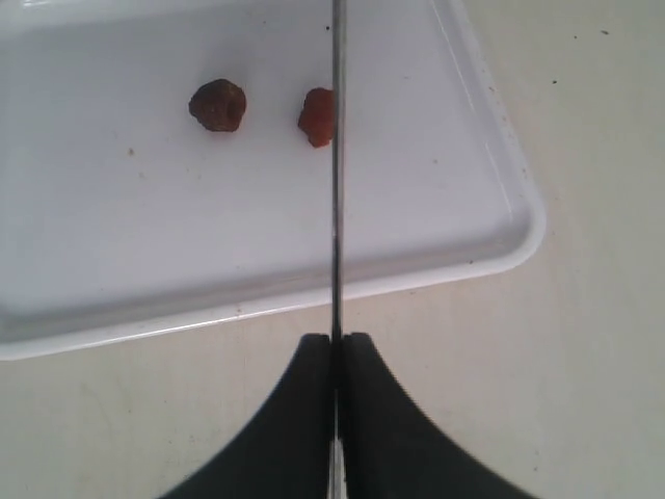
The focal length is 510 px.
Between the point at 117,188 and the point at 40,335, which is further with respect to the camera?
the point at 117,188

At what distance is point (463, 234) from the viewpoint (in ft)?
0.77

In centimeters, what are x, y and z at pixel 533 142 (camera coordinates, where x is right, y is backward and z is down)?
(10.2, -25.9, -4.4)

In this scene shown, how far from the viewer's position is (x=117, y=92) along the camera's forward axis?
252 mm

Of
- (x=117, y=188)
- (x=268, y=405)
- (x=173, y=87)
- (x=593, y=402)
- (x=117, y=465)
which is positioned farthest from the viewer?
(x=173, y=87)

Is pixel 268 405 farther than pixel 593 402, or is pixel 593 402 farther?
pixel 593 402

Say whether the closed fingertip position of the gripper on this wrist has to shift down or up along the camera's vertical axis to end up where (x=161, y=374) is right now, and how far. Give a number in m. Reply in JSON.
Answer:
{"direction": "down", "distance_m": 0.023}

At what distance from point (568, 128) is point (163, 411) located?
9.10 inches

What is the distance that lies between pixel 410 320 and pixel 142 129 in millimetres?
153

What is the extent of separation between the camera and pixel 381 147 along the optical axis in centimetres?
25.0

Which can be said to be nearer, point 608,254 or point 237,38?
point 608,254

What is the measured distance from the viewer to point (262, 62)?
265 mm

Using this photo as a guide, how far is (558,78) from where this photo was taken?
277mm

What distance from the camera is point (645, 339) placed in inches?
8.69

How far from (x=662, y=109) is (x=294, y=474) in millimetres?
290

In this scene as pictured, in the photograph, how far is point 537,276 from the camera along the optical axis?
23.0cm

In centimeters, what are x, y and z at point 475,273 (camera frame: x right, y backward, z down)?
(6.2, -22.0, 1.9)

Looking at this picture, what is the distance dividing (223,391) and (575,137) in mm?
208

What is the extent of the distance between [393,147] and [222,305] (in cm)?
11.1

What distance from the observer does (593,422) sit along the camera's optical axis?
206mm

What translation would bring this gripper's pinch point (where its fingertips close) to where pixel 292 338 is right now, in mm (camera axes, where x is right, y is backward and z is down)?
(-17, -91, 11)

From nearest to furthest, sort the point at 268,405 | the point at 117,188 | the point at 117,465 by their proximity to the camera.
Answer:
the point at 268,405 → the point at 117,465 → the point at 117,188

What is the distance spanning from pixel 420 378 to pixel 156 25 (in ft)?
0.72

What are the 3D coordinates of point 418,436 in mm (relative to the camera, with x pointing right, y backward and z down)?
(13, -76, 30)

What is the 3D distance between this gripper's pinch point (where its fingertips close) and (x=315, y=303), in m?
0.09

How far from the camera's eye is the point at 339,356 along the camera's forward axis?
0.10 metres

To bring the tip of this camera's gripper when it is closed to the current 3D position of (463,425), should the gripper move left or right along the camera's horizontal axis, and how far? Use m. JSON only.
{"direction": "right", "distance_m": 0.051}
